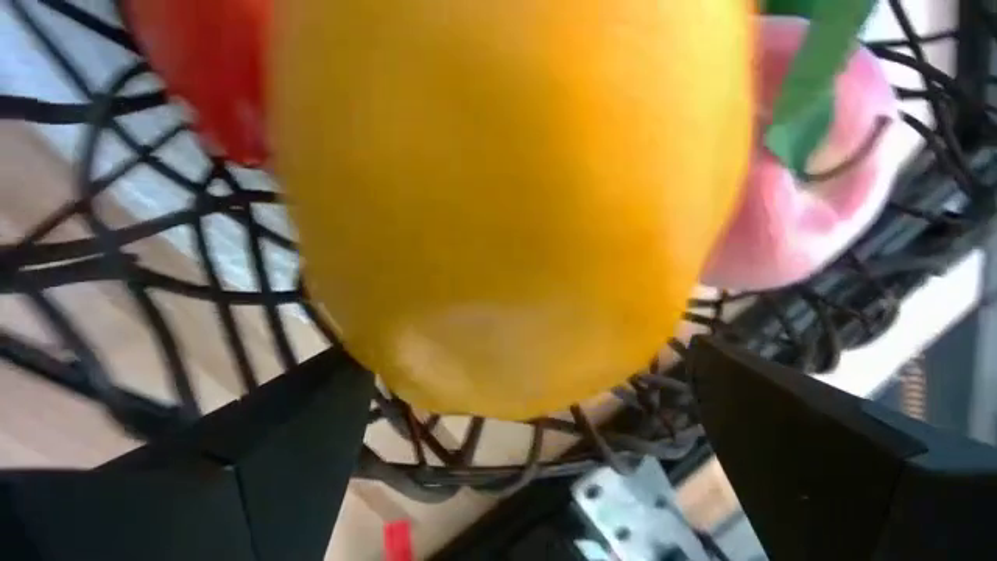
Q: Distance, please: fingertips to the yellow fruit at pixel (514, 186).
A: 5.4 cm
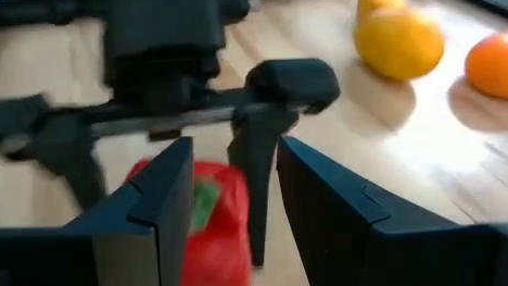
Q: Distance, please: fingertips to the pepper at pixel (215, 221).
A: 4.6 cm
